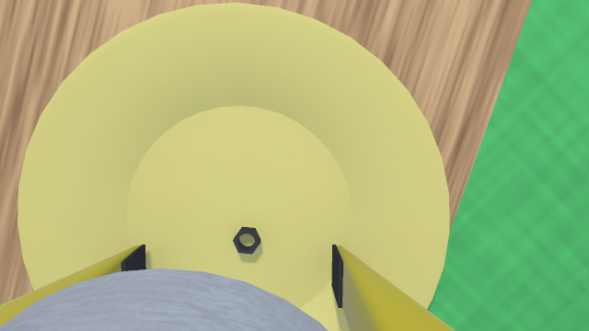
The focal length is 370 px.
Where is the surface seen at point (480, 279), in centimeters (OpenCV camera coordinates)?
(8.2, 5.0, 16.5)

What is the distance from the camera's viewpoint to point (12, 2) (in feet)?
0.48

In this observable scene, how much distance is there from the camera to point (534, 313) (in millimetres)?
167

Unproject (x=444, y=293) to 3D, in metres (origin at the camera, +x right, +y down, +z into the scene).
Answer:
(0.066, 0.057, 0.165)

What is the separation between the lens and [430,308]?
16.6cm

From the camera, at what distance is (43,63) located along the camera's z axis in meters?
0.15

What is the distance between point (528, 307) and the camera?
16.6cm

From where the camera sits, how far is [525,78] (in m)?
0.15

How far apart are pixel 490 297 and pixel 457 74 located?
0.323ft

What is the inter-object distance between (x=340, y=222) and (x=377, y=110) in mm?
48

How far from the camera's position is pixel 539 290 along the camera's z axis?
0.17 meters

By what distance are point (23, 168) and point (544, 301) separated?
0.727 feet

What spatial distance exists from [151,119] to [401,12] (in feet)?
0.36

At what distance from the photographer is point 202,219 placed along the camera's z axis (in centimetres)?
15.5

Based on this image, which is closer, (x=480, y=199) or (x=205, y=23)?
(x=205, y=23)
